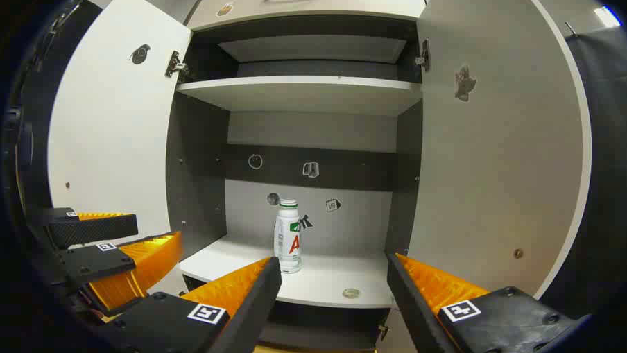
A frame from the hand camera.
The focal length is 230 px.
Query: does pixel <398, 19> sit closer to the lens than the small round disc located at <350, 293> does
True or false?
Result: true
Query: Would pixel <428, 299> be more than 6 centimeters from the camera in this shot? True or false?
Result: true
